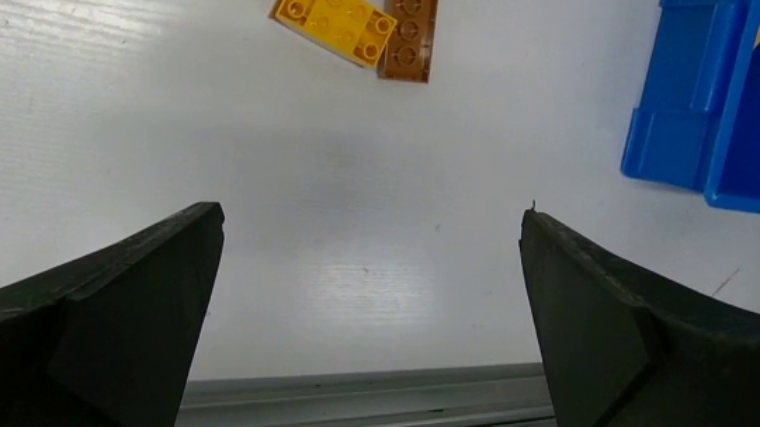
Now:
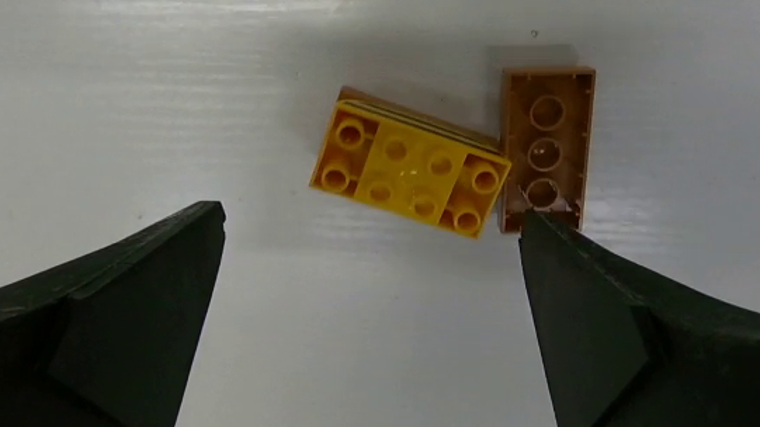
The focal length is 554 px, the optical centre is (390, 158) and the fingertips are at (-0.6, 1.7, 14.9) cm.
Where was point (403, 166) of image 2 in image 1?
[336, 9]
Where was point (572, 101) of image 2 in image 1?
out of view
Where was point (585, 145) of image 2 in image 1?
[432, 26]
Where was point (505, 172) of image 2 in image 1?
[392, 25]
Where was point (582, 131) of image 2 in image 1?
[431, 17]
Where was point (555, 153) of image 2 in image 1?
[416, 30]
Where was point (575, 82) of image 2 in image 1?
out of view
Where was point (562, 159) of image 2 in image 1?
[419, 34]
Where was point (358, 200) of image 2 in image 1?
[307, 27]
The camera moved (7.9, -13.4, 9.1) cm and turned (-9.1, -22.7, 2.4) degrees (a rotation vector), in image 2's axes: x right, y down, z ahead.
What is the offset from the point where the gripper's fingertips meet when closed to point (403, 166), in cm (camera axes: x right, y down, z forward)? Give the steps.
In image 1: (336, 9)
Lens distortion: small
Corrected for the turn = (336, 9) rotated by (9.1, 22.7, -2.4) degrees = (556, -102)
Parallax in y = -102 - 166 = -268 px
Pixels from centre = -102 - 158 = -260 px
Depth = (focal length · move down - pixels from centre · move ahead) / parallax = (554 · (-13.4) - (-260) · 9.1) / (-268) = (-7423.6 - (-2366)) / (-268) = -5057.6 / (-268) = 18.9 cm
Right of the camera = (x - centre x) · depth / focal length = (403 - 390) · 18.9 / 554 = 0.4 cm
Down from the camera = (y - centre y) · depth / focal length = (166 - 158) · 18.9 / 554 = 0.3 cm
Offset = (right, down, depth) - fingertips = (0.4, 0.3, 18.9) - (-0.6, 1.7, 14.9) = (1.0, -1.4, 4.0) cm
Between the fingers? no
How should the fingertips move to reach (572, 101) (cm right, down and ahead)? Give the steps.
In image 1: out of view, so can't triangulate
Depth ≈ 19.9 cm
Right of the camera = (x - centre x) · depth / focal length = (572 - 390) · 19.9 / 554 = 6.5 cm
Down from the camera = (y - centre y) · depth / focal length = (101 - 158) · 19.9 / 554 = -2.0 cm
Offset = (right, down, depth) - fingertips = (6.5, -2.0, 19.9) - (-0.6, 1.7, 14.9) = (7.1, -3.7, 5.0) cm
Between the fingers? no
